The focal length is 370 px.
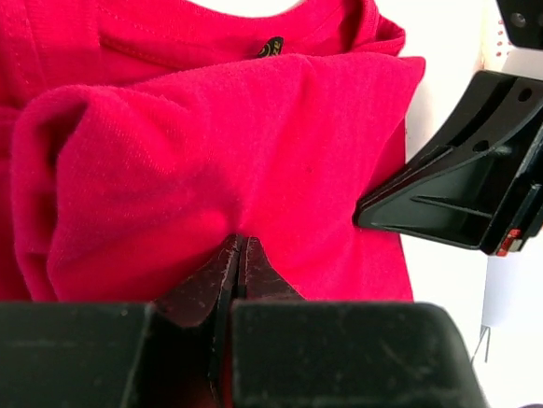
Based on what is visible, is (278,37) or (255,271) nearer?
(255,271)

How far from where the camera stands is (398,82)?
192 millimetres

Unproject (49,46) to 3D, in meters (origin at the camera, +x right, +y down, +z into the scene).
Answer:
(-0.053, -0.038, 0.084)

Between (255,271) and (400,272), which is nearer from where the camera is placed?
(255,271)

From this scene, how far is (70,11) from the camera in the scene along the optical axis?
8.7 cm

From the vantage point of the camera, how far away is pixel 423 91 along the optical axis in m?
0.30

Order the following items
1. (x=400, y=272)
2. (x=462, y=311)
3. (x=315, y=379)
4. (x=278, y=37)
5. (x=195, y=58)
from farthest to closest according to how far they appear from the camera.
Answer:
1. (x=462, y=311)
2. (x=400, y=272)
3. (x=278, y=37)
4. (x=195, y=58)
5. (x=315, y=379)

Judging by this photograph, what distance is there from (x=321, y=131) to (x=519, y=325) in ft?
2.60

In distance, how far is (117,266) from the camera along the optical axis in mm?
94

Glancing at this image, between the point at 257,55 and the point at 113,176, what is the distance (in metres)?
0.09

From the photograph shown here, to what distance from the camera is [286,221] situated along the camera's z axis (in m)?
0.16

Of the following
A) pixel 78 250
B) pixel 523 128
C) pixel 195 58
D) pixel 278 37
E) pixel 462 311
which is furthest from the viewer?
pixel 462 311

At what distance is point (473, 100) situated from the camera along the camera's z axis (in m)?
0.23

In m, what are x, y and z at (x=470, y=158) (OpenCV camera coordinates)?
(0.112, -0.026, 0.210)

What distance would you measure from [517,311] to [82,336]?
2.884ft

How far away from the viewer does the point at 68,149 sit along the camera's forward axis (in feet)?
0.23

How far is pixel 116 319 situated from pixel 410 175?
216mm

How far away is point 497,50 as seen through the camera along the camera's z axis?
424mm

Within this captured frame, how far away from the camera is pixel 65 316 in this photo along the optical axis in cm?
3.3

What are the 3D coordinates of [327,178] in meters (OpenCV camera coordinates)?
(0.026, -0.012, 0.171)

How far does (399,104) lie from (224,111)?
0.427 feet

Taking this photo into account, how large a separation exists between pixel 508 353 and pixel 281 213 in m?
0.84

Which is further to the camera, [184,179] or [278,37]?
[278,37]
